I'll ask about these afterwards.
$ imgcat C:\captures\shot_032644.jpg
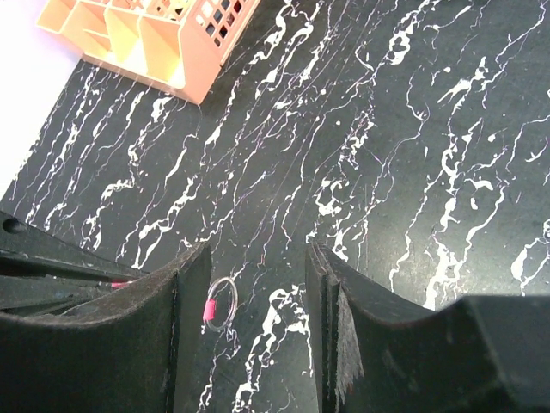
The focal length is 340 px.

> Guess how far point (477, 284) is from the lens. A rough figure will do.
30 cm.
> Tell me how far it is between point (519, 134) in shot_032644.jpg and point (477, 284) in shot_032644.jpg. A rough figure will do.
15 cm.
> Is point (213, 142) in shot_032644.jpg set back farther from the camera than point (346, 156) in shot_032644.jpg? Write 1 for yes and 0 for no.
1
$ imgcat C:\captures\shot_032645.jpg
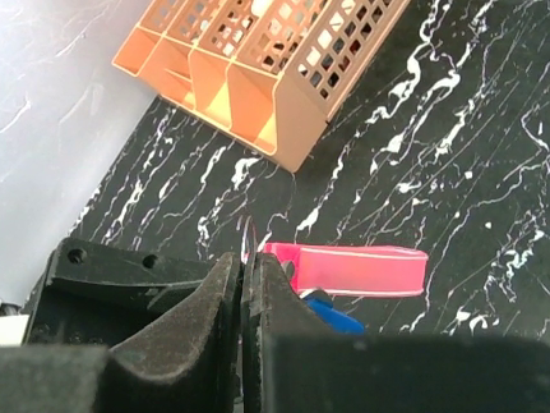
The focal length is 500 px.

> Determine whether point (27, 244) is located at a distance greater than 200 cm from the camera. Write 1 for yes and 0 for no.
0
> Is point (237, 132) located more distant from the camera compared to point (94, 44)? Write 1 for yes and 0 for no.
0
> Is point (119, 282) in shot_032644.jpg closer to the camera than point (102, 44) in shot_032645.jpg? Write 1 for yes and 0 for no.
1
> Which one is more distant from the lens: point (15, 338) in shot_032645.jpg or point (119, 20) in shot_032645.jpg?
Point (119, 20) in shot_032645.jpg.
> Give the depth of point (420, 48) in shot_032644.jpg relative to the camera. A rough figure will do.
38 cm.
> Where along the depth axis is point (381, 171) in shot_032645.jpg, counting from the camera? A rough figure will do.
47 cm.
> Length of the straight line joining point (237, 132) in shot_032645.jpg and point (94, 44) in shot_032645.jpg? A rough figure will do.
29 cm.
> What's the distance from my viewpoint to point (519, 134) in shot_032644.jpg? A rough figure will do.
32 cm.
